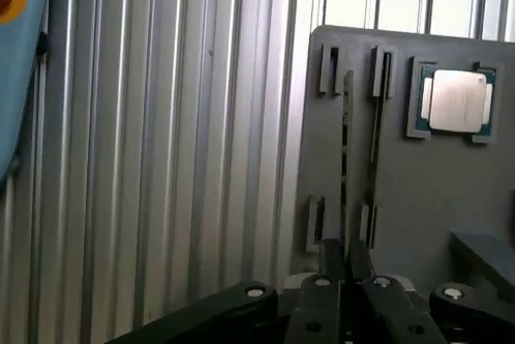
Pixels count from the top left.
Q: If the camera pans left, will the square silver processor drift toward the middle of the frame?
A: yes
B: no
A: B
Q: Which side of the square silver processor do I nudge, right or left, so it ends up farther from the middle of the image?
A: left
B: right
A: A
